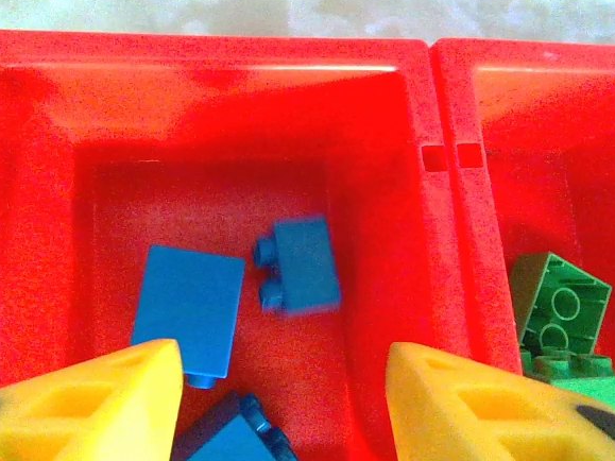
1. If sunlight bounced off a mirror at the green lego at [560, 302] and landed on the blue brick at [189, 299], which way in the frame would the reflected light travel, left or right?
Left.
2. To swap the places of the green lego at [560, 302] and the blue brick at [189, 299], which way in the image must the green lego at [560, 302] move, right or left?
Left.
